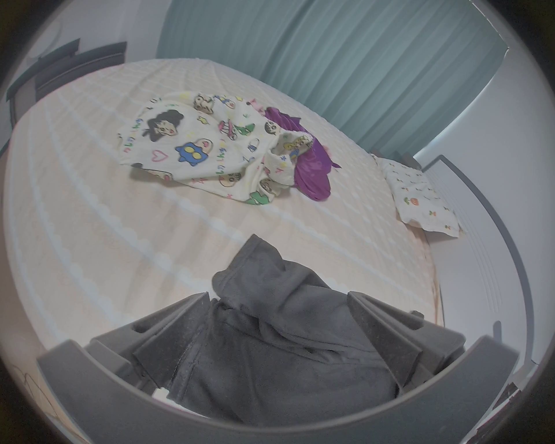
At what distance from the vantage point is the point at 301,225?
0.263 meters

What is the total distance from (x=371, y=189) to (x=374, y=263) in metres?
0.359

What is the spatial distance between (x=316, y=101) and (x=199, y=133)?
4.543 ft

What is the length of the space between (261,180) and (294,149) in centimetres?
8.2

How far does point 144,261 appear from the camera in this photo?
0.129 meters

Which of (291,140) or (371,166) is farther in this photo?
(371,166)

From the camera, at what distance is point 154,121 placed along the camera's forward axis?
0.153m

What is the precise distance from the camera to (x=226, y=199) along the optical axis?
0.220m

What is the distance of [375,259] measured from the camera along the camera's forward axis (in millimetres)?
322

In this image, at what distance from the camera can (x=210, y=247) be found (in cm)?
17.6

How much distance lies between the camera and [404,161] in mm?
1029

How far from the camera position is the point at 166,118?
0.163 metres

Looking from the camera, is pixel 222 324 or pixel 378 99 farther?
pixel 378 99

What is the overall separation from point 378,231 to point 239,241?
15.92 inches

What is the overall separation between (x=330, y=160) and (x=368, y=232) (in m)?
0.215

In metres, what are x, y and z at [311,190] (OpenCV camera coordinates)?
(0.070, -0.066, 0.305)

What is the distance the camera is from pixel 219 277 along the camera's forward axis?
158mm

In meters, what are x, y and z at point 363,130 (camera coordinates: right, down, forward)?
(0.804, -0.856, 1.152)

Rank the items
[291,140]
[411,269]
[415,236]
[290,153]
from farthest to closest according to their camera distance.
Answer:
1. [415,236]
2. [411,269]
3. [290,153]
4. [291,140]

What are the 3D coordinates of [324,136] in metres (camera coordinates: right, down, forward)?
(0.219, -0.398, 0.628)

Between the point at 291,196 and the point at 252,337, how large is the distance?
238mm

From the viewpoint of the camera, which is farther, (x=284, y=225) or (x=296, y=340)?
(x=284, y=225)

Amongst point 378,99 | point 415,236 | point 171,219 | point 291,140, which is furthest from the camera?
point 378,99
